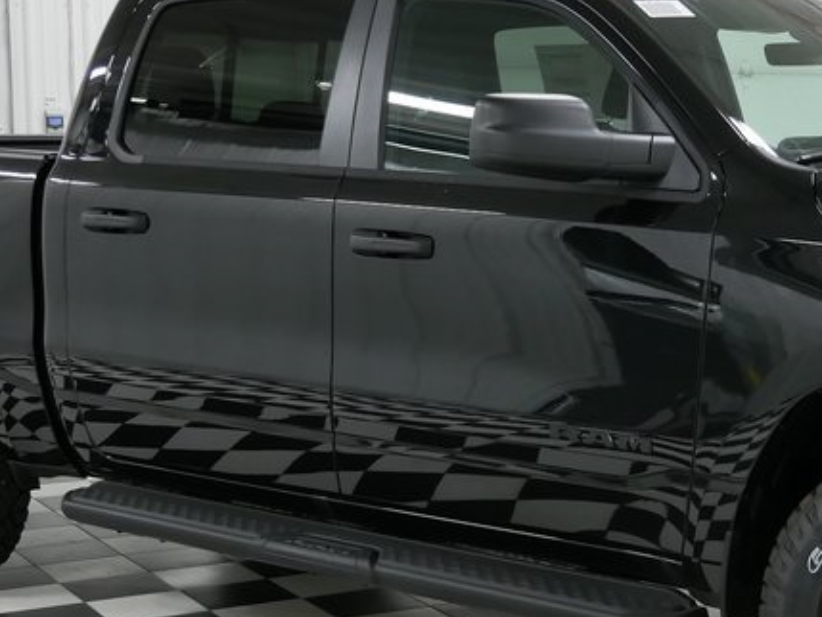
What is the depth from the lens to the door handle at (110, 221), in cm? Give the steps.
Edge pixels: (79, 219), (150, 223)
Real size parallel to the image plane ≈ 19.7 cm
Apparent size = √((150 - 79)² + (223 - 219)²) = 71 px
Focal length ≈ 1930 px
Depth = focal length · real size / apparent size = 1930 · 19.7 / 71 = 535.5 cm
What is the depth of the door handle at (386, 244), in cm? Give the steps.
Edge pixels: (348, 242), (434, 248)
Real size parallel to the image plane ≈ 21.5 cm
Apparent size = √((434 - 348)² + (248 - 242)²) = 86 px
Depth = focal length · real size / apparent size = 1930 · 21.5 / 86 = 482.5 cm
